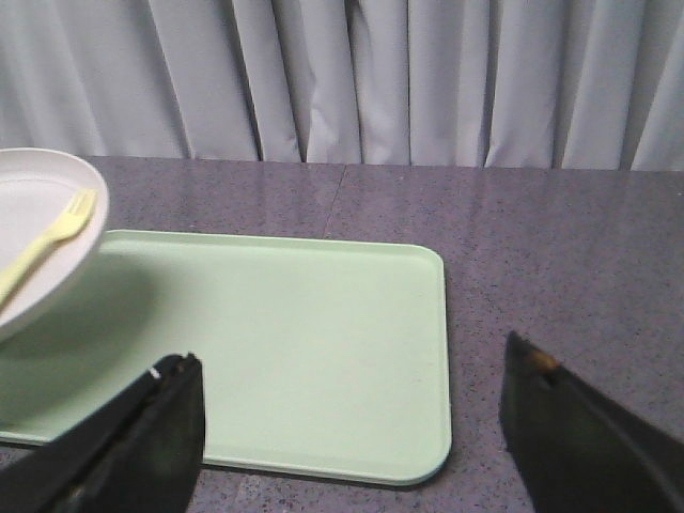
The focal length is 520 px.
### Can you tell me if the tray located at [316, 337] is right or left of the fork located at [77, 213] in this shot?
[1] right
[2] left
1

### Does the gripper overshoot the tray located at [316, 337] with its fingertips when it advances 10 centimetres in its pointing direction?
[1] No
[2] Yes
1

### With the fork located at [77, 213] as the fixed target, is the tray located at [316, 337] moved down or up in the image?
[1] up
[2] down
1

